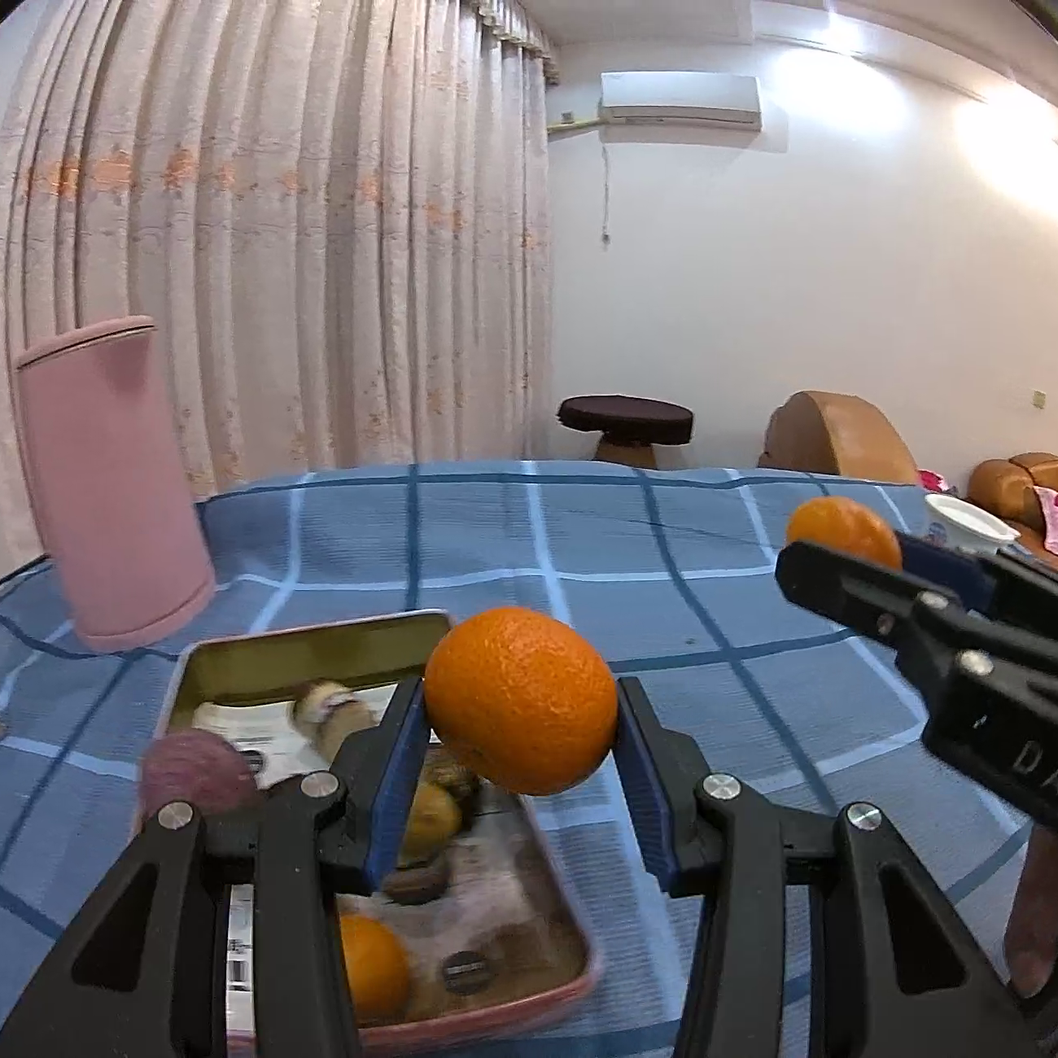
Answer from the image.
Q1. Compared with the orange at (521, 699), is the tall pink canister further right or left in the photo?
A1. left

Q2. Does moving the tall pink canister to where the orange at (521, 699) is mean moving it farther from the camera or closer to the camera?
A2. closer

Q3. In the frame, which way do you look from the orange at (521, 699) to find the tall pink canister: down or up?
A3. up

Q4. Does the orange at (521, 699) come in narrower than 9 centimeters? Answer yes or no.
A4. Yes.

